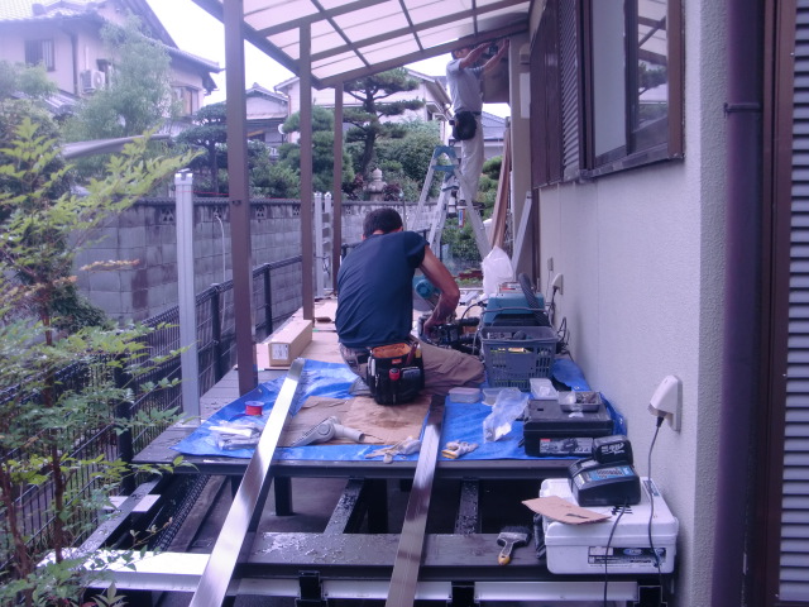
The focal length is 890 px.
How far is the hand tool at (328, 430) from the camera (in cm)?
337.9
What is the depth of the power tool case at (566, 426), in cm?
326.3
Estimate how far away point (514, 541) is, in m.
2.276
